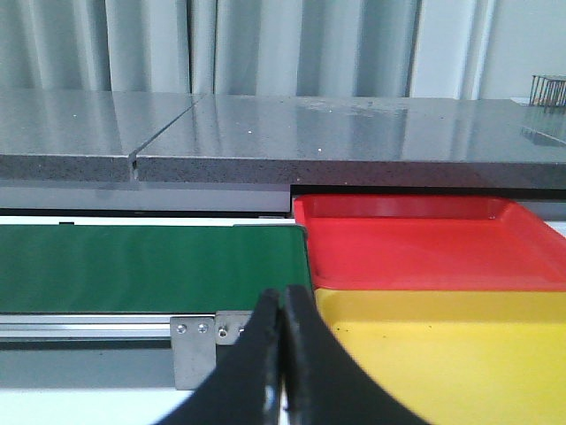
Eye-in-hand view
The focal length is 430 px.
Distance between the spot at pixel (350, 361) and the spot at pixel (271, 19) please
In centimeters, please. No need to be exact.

about 121 cm

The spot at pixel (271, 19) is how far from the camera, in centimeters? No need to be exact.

about 118 cm

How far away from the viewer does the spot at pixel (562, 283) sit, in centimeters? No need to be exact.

about 43 cm

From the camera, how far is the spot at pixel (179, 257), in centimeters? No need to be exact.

about 40 cm

